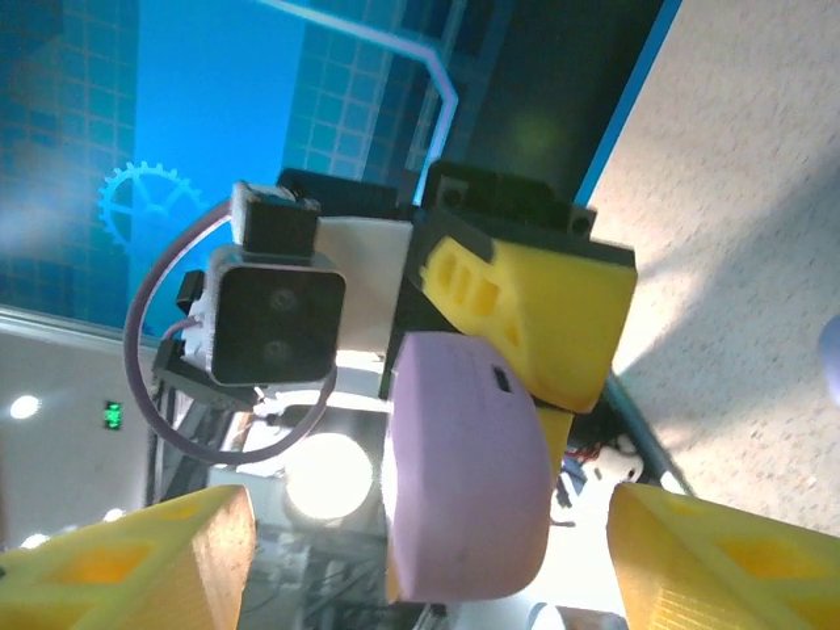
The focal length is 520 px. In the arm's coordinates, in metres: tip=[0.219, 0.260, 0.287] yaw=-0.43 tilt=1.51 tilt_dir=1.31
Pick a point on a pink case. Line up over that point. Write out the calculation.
Pink case: at (467, 491)
Going straight down, the gripper lands at: (429, 511)
Gap right in the image ≈ 0.013 m
Gap up in the image ≈ -0.004 m
Image right, in the arm's axes = (cos(yaw), sin(yaw)) = (cos(-0.43), sin(-0.43)) = (0.909, -0.417)
Image up, in the arm's axes = (-sin(yaw), cos(yaw)) = (0.417, 0.909)
Move = gap right * image right + gap up * image up = 0.013 * (0.909, -0.417) + (-0.004) * (0.417, 0.909) = (0.010, -0.009) m
Target = tip + move = (0.219, 0.260) + (0.010, -0.009) = (0.229, 0.251) m
Distance to move = sqrt(0.010^2 + (-0.009)^2) = 0.013 m
Lined up before moving (within 0.02 m)? 0.013 < 0.02, so yes
